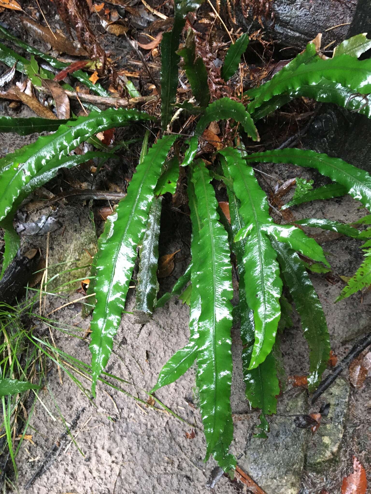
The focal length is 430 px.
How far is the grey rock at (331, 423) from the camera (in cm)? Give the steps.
Opposite edges: (339, 377), (319, 466)
Physical size ≈ 11.4 cm
Apparent size = √((339 − 319)² + (466 − 377)²) = 91 px
Depth = focal length × physical size ÷ apparent size = 430 × 11.4 ÷ 91 = 53.9 cm
